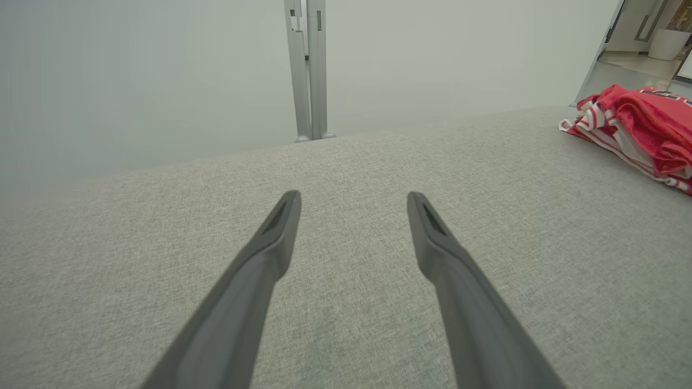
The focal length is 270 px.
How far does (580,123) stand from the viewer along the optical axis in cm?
34.3

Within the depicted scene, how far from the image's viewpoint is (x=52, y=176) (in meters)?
0.501

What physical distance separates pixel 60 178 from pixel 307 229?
63.0cm

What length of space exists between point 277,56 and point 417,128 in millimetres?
336

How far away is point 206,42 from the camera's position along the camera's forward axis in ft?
1.568

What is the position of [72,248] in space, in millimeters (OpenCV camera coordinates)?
(-200, 46, 184)

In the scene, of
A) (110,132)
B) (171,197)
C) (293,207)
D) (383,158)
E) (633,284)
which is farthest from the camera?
(110,132)

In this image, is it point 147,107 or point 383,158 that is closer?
point 383,158

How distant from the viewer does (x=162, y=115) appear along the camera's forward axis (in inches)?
20.36

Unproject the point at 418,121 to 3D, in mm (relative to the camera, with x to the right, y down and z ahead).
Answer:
(205, -183, 746)

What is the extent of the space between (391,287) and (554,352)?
0.297 ft

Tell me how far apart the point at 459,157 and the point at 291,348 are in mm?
254

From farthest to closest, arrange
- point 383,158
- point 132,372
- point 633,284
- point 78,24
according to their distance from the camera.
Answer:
1. point 78,24
2. point 383,158
3. point 633,284
4. point 132,372

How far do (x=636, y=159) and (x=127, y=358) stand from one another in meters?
0.479

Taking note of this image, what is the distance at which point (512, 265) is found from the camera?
17.7cm

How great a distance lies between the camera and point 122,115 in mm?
492

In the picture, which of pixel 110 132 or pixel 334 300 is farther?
pixel 110 132

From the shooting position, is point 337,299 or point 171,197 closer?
point 337,299

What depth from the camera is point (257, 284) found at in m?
0.068

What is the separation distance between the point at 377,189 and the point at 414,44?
1.709 feet

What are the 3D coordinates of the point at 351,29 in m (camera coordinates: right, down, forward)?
(0.011, -0.330, 0.554)

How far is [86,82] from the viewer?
44.4cm

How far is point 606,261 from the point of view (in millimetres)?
181
